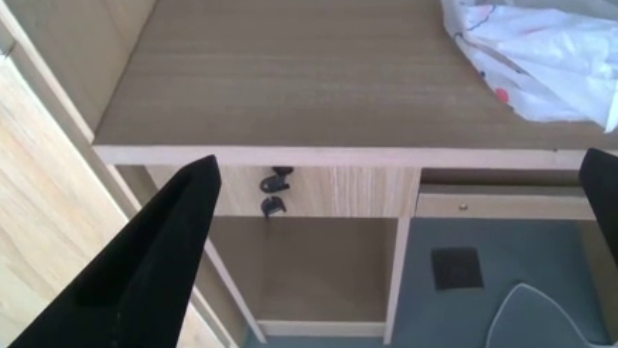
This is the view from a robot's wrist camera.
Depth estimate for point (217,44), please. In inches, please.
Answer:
Point (217,44) sits about 20.9 in away.
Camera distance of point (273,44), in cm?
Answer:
Looks like 52.6 cm.
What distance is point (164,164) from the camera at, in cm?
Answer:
Estimated at 46.4 cm.
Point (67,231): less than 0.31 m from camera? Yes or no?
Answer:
No
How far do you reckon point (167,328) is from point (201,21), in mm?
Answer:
Around 512 mm, point to point.
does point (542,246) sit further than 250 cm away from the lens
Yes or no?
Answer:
No
